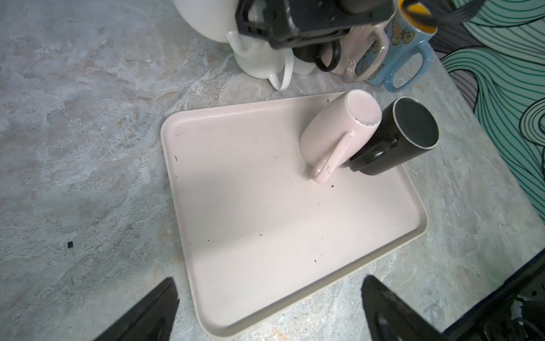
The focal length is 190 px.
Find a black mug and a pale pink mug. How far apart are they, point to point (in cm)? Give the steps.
Black mug: at (406, 135), depth ≈ 24.7 cm
Pale pink mug: at (343, 126), depth ≈ 23.2 cm
Gap in the image plane ≈ 8.7 cm
Depth gap = 24.7 - 23.2 = 1.5 cm
Distance = √(gap in the image plane² + depth gap²) = √(8.7² + 1.5²) = 8.8 cm
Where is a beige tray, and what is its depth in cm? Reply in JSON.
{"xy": [277, 233], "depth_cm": 26.1}
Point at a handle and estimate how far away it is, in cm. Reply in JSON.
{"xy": [423, 47], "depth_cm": 32.2}
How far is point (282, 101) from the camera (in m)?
0.327
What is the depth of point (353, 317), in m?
0.254
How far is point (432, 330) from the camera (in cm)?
6.1
